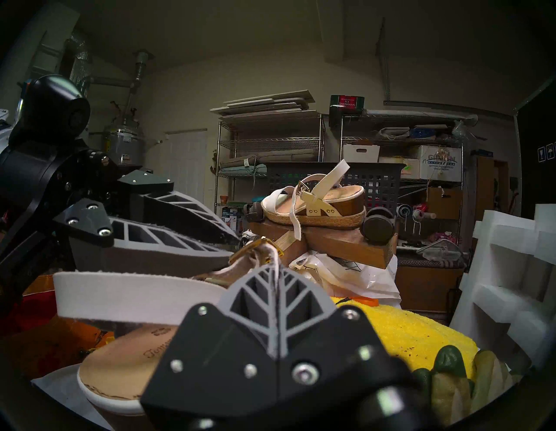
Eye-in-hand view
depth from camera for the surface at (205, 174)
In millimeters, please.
3054 mm or so.
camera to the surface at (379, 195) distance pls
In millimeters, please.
It's 700 mm away.
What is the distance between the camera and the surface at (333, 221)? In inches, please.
I'd say 14.3 in.
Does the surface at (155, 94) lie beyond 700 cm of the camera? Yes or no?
no
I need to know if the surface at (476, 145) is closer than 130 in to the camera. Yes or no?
yes
